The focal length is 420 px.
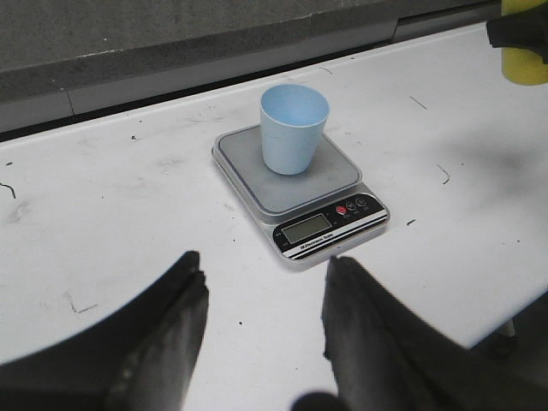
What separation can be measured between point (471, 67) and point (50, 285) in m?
0.762

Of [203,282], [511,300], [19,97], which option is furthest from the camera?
[19,97]

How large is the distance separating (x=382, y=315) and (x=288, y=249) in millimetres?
349

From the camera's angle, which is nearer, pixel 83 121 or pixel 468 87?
pixel 83 121

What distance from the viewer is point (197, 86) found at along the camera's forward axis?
650 millimetres

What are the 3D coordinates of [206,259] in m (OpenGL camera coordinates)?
(-0.071, -0.077, -0.442)

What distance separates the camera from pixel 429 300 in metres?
0.433

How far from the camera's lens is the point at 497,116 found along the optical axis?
26.80 inches

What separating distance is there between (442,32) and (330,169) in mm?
562

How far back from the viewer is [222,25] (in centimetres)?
61.0

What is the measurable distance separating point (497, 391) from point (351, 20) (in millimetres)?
729

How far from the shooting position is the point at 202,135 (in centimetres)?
58.2

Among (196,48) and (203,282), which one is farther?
(196,48)

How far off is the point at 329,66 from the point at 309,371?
0.534 m

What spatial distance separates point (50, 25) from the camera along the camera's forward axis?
56.3 cm

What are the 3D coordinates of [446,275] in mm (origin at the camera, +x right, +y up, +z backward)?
(186, -96, -457)

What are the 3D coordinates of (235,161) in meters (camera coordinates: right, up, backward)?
(-0.047, 0.030, -0.496)

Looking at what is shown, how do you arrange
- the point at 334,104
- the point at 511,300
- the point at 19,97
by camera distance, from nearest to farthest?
the point at 511,300 → the point at 19,97 → the point at 334,104

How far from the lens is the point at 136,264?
17.02 inches

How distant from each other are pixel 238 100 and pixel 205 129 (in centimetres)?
8.7

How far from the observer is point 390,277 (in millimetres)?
448

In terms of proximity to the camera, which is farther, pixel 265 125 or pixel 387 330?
pixel 265 125

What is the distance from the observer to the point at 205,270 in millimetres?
432
